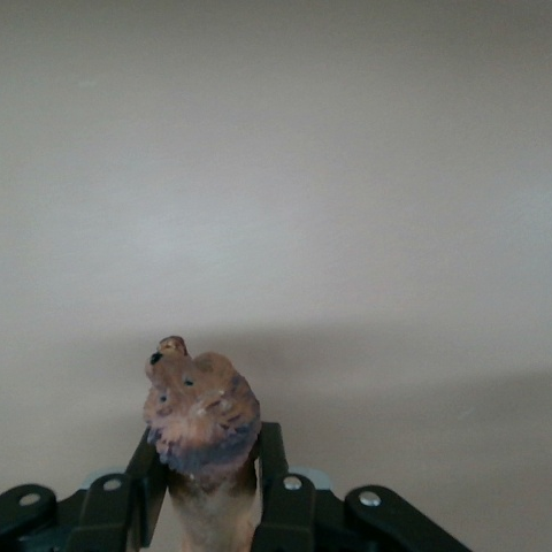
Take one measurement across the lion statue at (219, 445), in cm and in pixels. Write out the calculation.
Physical size ~ 2.9 cm
Edges: (154, 445), (255, 445)
Size in the image = 255 - 154 = 101 px
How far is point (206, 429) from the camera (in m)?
0.117
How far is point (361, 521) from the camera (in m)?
0.102
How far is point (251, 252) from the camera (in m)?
0.315
